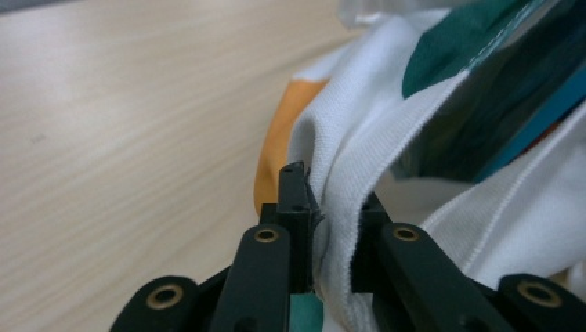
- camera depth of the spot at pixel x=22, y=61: 27.2 centimetres
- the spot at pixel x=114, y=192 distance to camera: 20.6 centimetres
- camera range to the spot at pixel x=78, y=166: 21.4 centimetres
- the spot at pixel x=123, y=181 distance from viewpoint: 21.2 centimetres
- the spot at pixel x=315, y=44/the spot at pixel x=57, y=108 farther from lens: the spot at pixel x=315, y=44
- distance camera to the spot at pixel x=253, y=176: 22.9 centimetres
